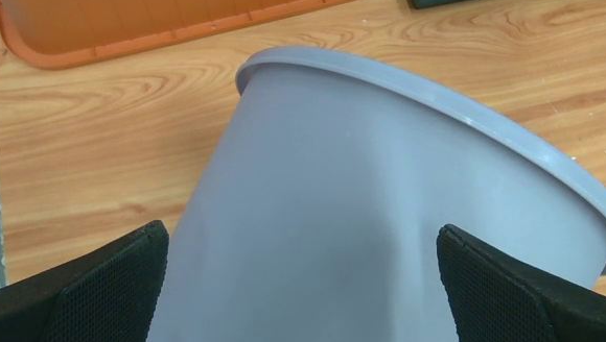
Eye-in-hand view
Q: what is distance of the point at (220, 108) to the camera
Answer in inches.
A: The point at (220, 108) lies at roughly 16.5 inches from the camera.
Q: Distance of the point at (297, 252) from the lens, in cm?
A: The point at (297, 252) has a depth from the camera of 17.5 centimetres.
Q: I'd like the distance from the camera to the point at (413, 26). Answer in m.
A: The point at (413, 26) appears at a camera distance of 0.456 metres.
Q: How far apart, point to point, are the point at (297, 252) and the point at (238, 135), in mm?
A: Going straight from the point at (297, 252) to the point at (238, 135) covers 73 millimetres.
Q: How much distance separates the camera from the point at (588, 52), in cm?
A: Seen from the camera, the point at (588, 52) lies at a depth of 46.4 centimetres.
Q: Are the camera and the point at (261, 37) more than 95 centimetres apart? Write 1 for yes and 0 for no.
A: 0
